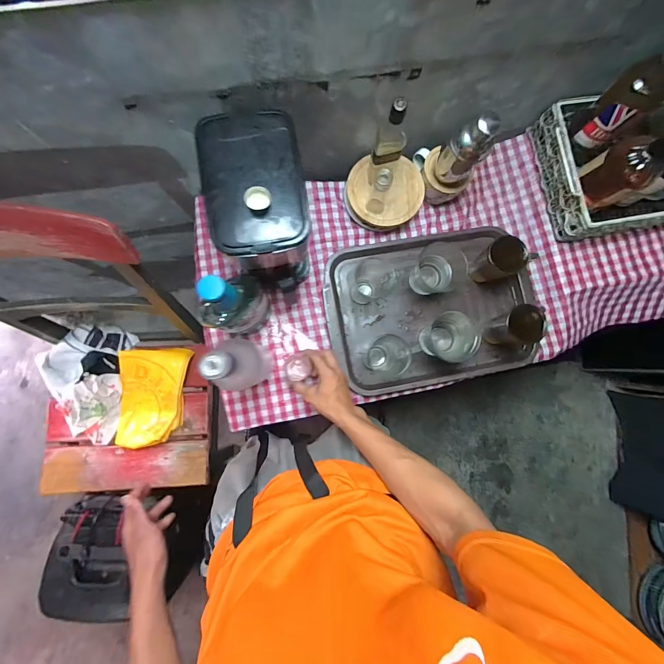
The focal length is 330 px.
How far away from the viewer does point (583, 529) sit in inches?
50.19

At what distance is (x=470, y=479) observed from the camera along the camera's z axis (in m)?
1.326

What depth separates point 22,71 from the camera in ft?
1.244

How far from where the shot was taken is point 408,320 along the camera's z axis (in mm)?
685

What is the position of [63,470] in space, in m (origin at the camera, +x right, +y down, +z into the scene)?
(-0.677, 0.346, 0.838)

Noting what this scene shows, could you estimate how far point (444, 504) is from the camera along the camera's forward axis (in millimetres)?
402

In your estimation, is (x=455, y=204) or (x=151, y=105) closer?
(x=151, y=105)

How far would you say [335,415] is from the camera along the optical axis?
0.539 m

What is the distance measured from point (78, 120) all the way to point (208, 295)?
1.143 feet

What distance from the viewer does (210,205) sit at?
0.420 meters

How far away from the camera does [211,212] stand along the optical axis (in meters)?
0.422

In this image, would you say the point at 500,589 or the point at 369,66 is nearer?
the point at 500,589

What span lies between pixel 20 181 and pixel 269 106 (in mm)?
523

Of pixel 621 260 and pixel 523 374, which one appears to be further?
pixel 523 374

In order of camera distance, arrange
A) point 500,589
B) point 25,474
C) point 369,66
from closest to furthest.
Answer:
point 500,589, point 369,66, point 25,474

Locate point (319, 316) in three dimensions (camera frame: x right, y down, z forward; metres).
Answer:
(-0.026, -0.032, 0.663)

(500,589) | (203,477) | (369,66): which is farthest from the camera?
(203,477)

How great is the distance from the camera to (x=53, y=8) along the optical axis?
32.1 centimetres

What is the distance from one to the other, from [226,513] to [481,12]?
764 millimetres

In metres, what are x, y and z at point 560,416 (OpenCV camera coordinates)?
(0.910, 0.335, 1.327)

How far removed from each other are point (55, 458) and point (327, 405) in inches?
30.38

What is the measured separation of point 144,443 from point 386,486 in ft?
2.169

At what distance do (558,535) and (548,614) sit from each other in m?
1.364
